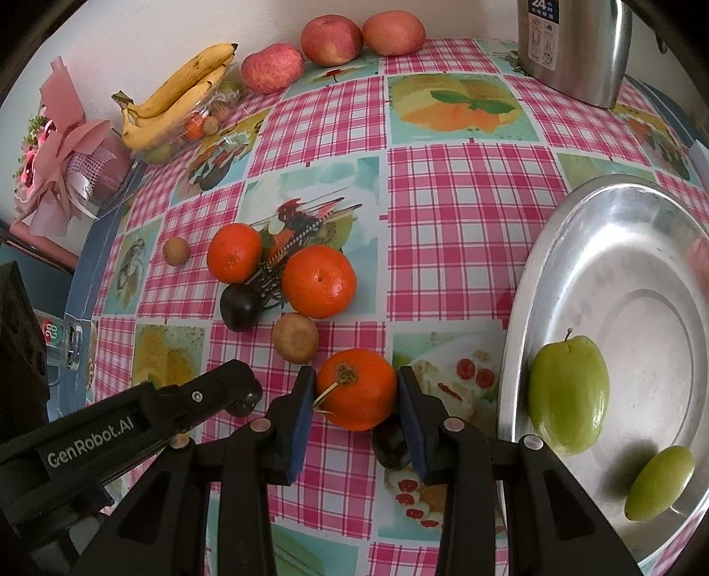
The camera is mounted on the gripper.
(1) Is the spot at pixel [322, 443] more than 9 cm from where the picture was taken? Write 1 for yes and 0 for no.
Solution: 1
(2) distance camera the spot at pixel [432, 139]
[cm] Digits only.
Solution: 16.0
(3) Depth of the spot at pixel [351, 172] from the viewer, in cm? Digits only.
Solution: 17.2
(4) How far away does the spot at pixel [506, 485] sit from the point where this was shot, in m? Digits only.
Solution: 0.063
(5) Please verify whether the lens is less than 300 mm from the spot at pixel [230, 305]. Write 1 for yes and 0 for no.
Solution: 1
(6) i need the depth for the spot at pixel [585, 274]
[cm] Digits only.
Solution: 10.7
